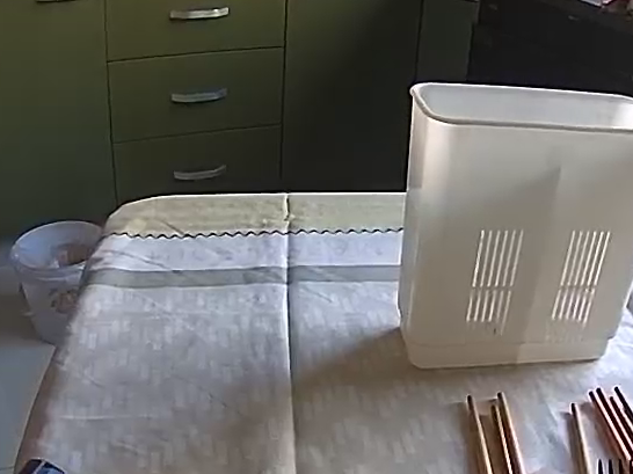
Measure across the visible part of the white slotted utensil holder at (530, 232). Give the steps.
True size ~ 16.5 cm
Edges: (526, 363), (546, 90)
Size in pixels = sqrt((546 - 526)**2 + (363 - 90)**2) = 274 px
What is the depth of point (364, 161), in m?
2.109
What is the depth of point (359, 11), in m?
1.837
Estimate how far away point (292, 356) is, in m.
0.425
